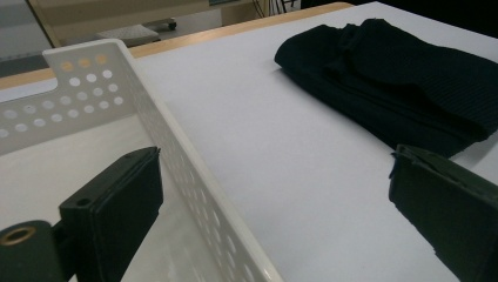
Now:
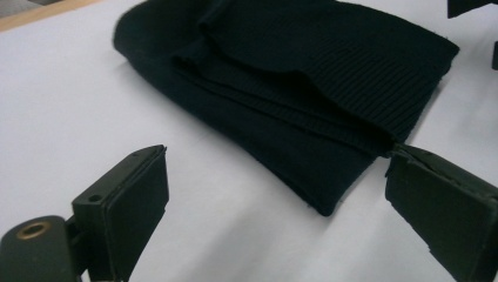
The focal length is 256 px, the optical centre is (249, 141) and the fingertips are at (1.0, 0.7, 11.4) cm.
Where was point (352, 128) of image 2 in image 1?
[450, 124]
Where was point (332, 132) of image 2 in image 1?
[434, 125]
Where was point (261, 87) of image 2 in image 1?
[379, 94]
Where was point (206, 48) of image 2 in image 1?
[343, 65]
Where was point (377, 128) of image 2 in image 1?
[471, 122]
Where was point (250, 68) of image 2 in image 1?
[372, 81]
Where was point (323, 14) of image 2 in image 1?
[427, 53]
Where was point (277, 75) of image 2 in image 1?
[393, 87]
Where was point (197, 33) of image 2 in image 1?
[334, 56]
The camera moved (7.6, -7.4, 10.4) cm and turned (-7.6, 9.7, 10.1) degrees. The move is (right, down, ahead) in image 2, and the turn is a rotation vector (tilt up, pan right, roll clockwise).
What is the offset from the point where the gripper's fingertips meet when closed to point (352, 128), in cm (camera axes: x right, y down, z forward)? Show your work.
Match in image 1: (450, 124)
Lens distortion: small
With the camera's turn undone = (450, 124) rotated by (7.6, -9.7, -10.1) degrees = (383, 64)
Disparity in y = 64 - 128 = -64 px
Pixels from centre = 64 - 141 = -77 px
Depth = (focal length * move down - pixels from centre * move ahead) / disparity = (256 * (-7.4) - (-77) * 10.4) / (-64) = (-1894.4 - (-800.8)) / (-64) = -1093.6 / (-64) = 17.1 cm
Right of the camera = (x - centre x) * depth / focal length = (352 - 249) * 17.1 / 256 = 6.9 cm
Down from the camera = (y - centre y) * depth / focal length = (128 - 141) * 17.1 / 256 = -0.9 cm
From the fingertips = (right, down, depth) - fingertips = (6.9, -0.9, 17.1) - (1.0, 0.7, 11.4) = (5.9, -1.6, 5.7) cm
Would closing now pinch that exact spot? no
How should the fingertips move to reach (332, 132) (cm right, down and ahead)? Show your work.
Match in image 1: (434, 125)
Lens distortion: small
With the camera's turn undone = (434, 125) rotated by (7.6, -9.7, -10.1) degrees = (370, 67)
Disparity in y = 67 - 132 = -65 px
Pixels from centre = 67 - 141 = -74 px
Depth = (focal length * move down - pixels from centre * move ahead) / disparity = (256 * (-7.4) - (-74) * 10.4) / (-65) = (-1894.4 - (-769.6)) / (-65) = -1124.8 / (-65) = 17.3 cm
Right of the camera = (x - centre x) * depth / focal length = (332 - 249) * 17.3 / 256 = 5.6 cm
Down from the camera = (y - centre y) * depth / focal length = (132 - 141) * 17.3 / 256 = -0.6 cm
From the fingertips = (right, down, depth) - fingertips = (5.6, -0.6, 17.3) - (1.0, 0.7, 11.4) = (4.6, -1.3, 5.9) cm
Would closing now pinch that exact spot? no
